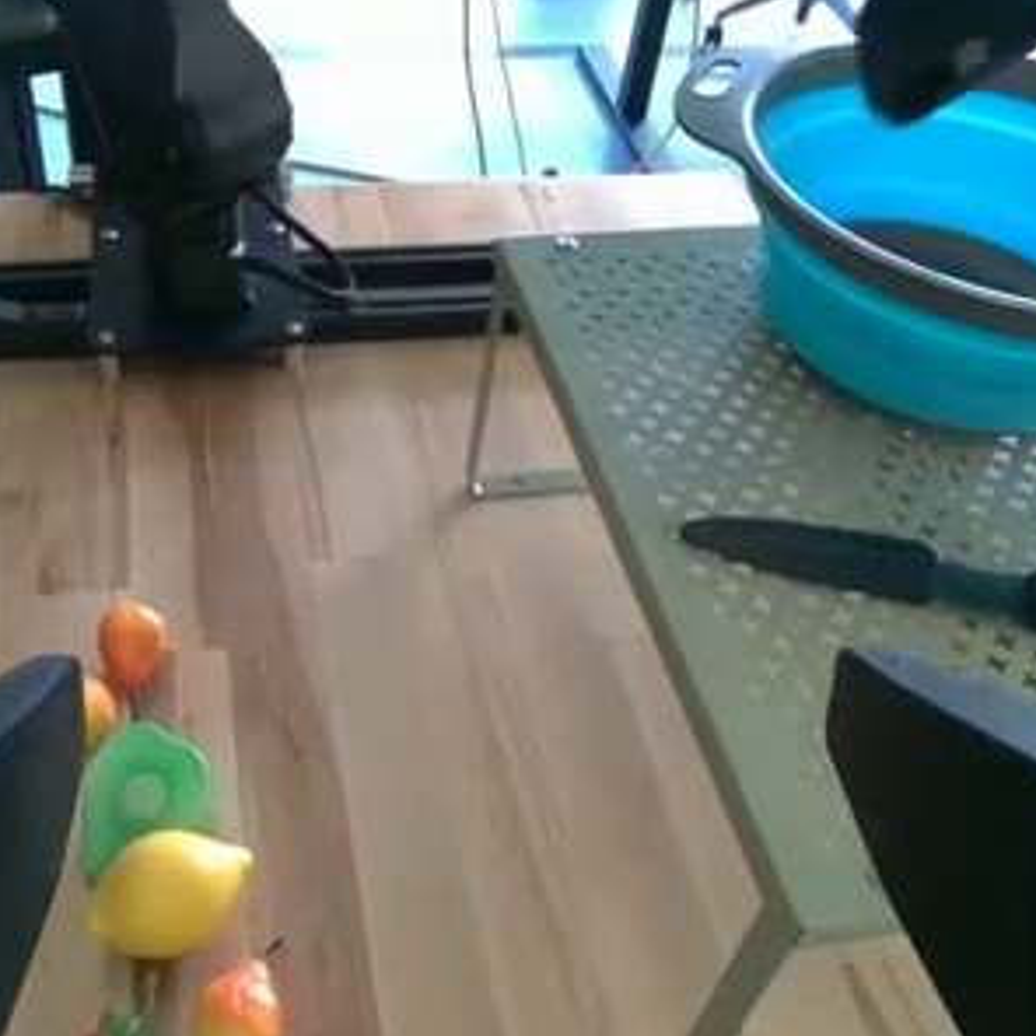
1. Which way, left or right, should the robot turn its wrist to bring the lemon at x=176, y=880 to the middle of the picture?
left
2. In the picture, is moving to the lemon from the centre a move towards or away from the right edge?
away from
